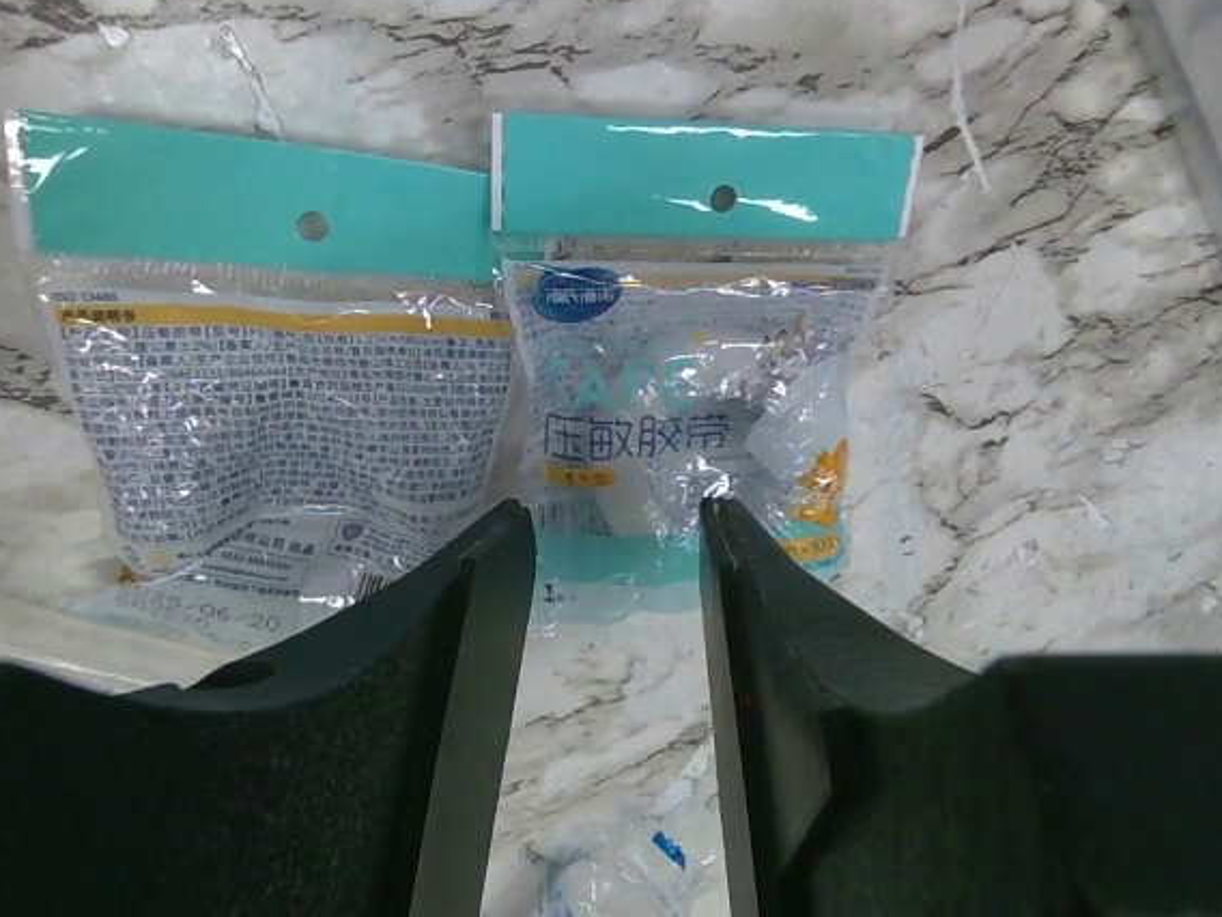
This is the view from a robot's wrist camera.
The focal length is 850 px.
What's the actual width across the teal header near (119, 190)? Tell me briefly.
Edge to edge, the teal header near (119, 190) spans 1.8cm.

Distance of the teal header near (119, 190) from the lens? Answer in a sentence.
The distance from the camera to the teal header near (119, 190) is 11.8cm.

Tell me how far it is between the teal header near (119, 190) and the teal-topped packet near (698, 270). Answer in a sentence.
The distance separating the teal header near (119, 190) and the teal-topped packet near (698, 270) is roughly 9.0cm.

depth of the teal-topped packet near (698, 270)
Answer in a sentence.
The camera's distance to the teal-topped packet near (698, 270) comes out to 15.2cm.

